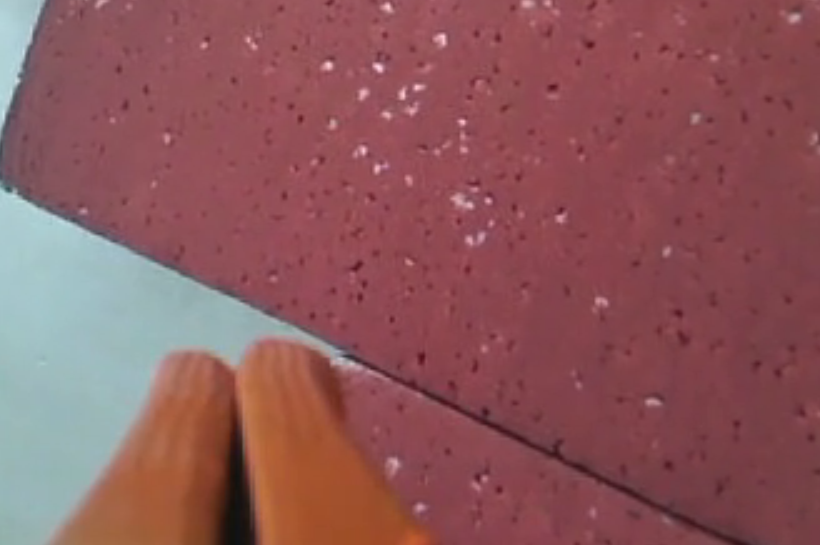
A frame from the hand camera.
how far from the speckled brick at pixel x=663, y=171 are the gripper tips right now
Answer in cm. No need to be exact. Number only.

15

